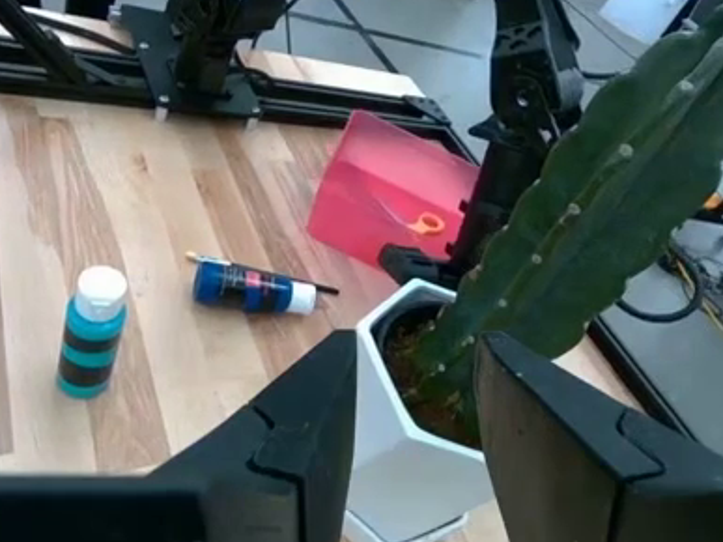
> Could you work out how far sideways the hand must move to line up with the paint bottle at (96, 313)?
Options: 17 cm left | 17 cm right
17 cm left
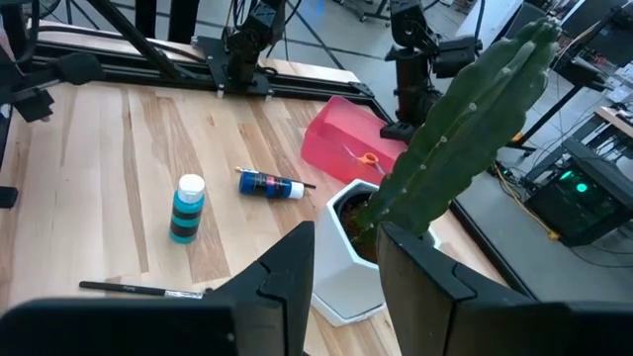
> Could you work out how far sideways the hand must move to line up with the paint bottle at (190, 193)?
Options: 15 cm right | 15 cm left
15 cm left
